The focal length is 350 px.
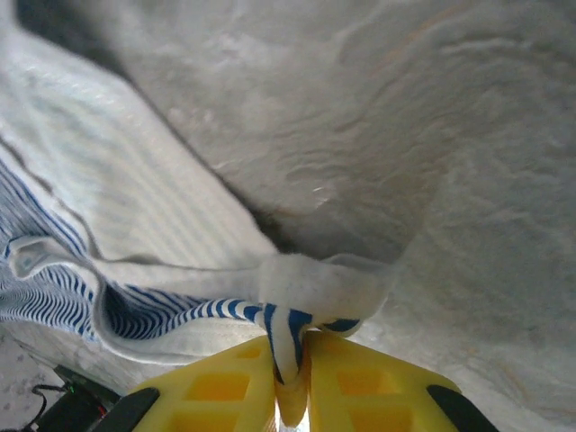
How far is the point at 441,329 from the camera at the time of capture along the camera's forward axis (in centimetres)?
8.9

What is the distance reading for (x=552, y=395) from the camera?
83 mm

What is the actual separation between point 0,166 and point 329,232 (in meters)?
0.165

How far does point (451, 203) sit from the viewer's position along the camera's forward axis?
6.8cm

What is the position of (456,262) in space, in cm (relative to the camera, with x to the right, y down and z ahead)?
(3.6, 1.0, 7.5)

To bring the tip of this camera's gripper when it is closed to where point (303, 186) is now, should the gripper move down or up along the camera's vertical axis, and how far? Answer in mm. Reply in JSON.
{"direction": "up", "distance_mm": 43}

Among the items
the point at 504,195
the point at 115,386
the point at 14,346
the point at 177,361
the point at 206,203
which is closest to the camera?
the point at 504,195

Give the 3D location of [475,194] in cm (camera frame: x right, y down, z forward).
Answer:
(3.5, -0.4, 6.5)

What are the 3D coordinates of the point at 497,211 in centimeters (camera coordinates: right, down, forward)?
(3.9, -0.1, 6.5)

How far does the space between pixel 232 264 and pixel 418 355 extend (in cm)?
6.3

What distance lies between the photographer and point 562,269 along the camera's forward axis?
0.212ft

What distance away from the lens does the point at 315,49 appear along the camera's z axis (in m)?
0.065

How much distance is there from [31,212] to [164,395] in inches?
6.46

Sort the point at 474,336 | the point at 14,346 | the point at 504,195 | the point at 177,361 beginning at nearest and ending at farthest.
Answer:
the point at 504,195, the point at 474,336, the point at 177,361, the point at 14,346

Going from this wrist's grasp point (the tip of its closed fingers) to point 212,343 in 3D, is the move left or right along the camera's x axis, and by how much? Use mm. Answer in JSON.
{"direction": "left", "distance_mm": 31}

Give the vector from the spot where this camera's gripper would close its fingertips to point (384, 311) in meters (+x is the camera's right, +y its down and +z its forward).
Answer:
(0.025, -0.009, 0.003)

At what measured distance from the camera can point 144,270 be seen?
14.5 cm

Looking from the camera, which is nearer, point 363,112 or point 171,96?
point 363,112

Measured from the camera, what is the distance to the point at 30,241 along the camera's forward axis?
19.7cm

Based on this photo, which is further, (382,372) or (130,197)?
(130,197)

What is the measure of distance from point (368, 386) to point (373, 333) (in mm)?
32

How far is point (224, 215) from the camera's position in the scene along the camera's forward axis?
0.105 m

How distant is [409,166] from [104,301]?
0.547 feet

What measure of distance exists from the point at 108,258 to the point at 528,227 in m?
0.157

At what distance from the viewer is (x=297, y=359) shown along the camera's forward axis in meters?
0.075

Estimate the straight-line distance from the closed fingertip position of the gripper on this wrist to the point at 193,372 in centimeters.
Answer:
3.1
